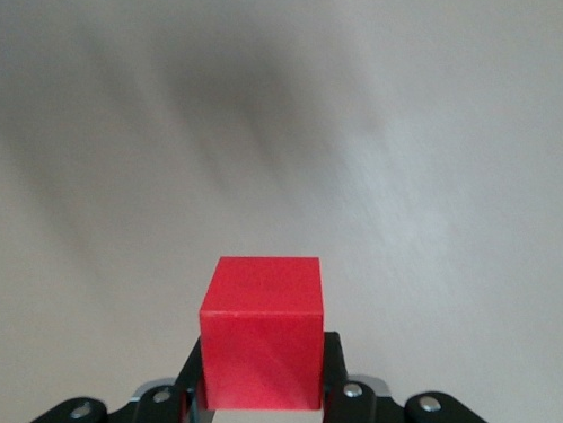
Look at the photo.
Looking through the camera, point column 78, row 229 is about 357 mm away.
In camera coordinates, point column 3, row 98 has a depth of 339 mm.
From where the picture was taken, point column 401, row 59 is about 297 mm away.
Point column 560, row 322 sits 326 mm from the camera.
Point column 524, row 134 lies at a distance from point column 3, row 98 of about 388 mm.
